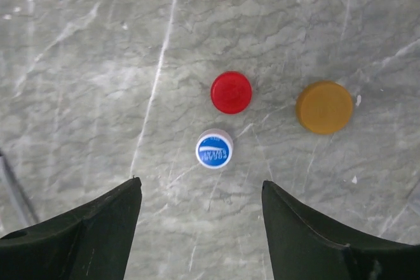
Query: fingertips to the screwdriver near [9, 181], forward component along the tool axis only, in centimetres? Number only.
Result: 6
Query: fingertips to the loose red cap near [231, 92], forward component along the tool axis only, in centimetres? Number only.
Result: 9
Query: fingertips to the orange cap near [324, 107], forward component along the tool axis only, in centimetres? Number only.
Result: 8
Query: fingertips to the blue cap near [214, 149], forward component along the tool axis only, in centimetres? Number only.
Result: 6
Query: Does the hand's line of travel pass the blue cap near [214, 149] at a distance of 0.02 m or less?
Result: no
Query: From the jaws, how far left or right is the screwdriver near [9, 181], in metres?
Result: left: 0.18
